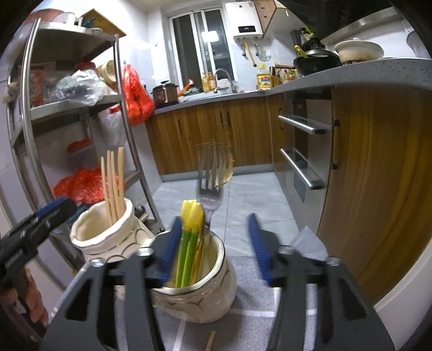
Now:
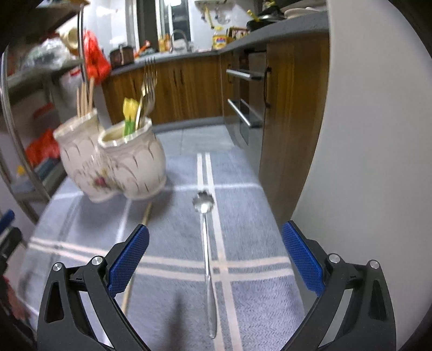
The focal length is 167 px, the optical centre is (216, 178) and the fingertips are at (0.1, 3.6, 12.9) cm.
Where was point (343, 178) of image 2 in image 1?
out of view
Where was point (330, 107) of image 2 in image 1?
out of view
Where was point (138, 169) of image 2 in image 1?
[203, 312]
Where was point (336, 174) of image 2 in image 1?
out of view
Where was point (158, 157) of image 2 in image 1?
[229, 287]
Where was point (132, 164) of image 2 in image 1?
[196, 308]
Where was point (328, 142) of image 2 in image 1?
out of view
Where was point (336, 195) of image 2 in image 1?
out of view
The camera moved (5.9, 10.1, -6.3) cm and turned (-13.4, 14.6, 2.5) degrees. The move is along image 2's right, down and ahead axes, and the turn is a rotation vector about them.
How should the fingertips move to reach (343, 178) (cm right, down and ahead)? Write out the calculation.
Match in image 1: out of view, so can't triangulate
Estimated depth: about 13.8 cm
Right of the camera: about 13.3 cm
Down from the camera: about 0.0 cm
Offset = (right, down, depth) - fingertips = (13.3, 0.0, 13.8) - (0.1, 3.6, 12.9) = (13.2, -3.6, 0.9) cm
Would closing now pinch that exact spot? no
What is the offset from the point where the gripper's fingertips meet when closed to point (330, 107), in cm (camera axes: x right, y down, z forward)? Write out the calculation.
Match in image 1: out of view, so can't triangulate
Estimated depth: about 13.5 cm
Right of the camera: about 12.1 cm
Down from the camera: about -7.6 cm
Offset = (right, down, depth) - fingertips = (12.1, -7.6, 13.5) - (0.1, 3.6, 12.9) = (12.0, -11.2, 0.6) cm
Would closing now pinch that exact spot? no
